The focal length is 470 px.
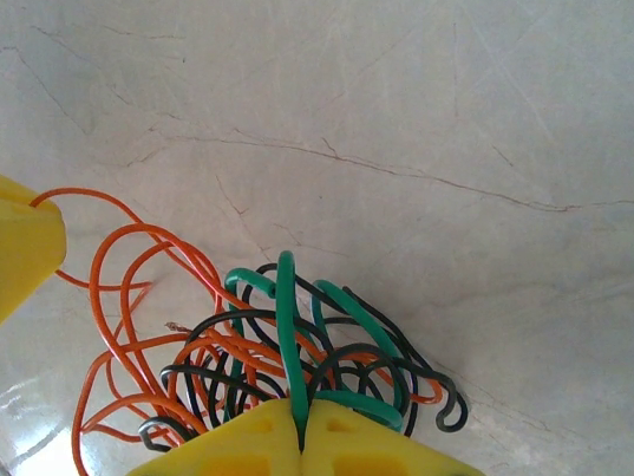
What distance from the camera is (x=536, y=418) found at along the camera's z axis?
118mm

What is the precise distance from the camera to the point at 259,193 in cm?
14.9

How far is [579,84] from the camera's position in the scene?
10.5 cm

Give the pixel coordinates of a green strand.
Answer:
(286, 311)

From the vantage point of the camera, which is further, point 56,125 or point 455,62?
point 56,125

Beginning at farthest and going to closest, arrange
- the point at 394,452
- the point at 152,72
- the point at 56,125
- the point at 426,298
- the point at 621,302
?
1. the point at 56,125
2. the point at 152,72
3. the point at 426,298
4. the point at 621,302
5. the point at 394,452

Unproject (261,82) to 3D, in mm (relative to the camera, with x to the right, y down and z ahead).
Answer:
(-17, -48, 143)

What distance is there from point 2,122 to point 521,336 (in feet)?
0.776

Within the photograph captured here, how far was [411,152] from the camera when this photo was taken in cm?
12.5

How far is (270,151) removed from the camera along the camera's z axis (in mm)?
145

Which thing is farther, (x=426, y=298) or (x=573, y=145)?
(x=426, y=298)

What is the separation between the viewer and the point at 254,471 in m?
0.069

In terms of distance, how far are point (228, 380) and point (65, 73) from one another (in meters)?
0.151

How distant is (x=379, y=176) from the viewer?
0.130m

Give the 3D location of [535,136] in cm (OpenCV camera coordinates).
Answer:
(5.1, -2.3, 11.0)

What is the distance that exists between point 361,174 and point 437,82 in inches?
1.20

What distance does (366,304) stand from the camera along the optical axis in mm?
136
